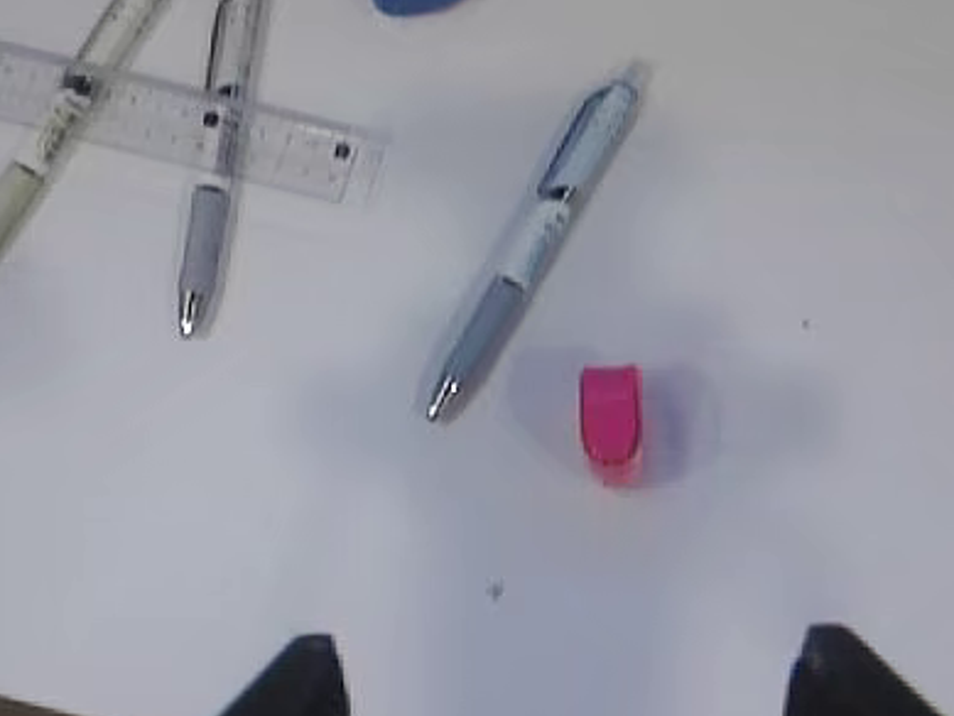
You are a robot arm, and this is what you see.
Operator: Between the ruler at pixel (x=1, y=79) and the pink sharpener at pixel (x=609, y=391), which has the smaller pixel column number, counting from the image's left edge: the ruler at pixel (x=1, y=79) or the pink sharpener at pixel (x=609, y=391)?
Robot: the ruler
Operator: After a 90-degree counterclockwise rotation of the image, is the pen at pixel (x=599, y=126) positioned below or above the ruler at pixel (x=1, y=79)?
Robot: above
